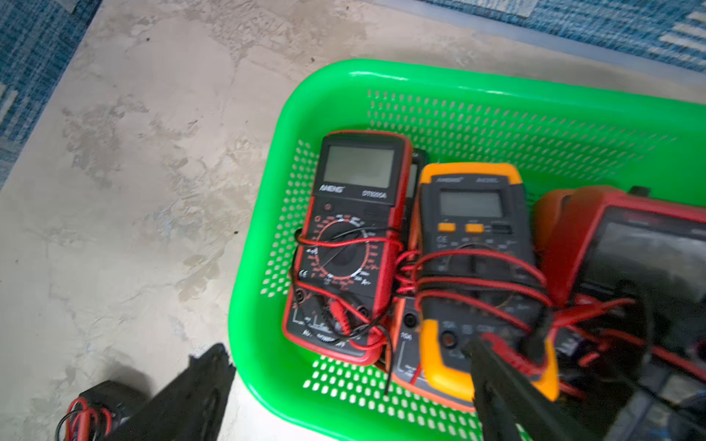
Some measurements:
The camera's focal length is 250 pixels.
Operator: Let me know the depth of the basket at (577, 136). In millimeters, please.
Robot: 213
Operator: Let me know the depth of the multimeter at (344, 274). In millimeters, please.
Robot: 207
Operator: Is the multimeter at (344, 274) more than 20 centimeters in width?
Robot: no
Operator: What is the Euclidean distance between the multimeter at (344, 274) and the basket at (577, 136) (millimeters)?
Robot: 229
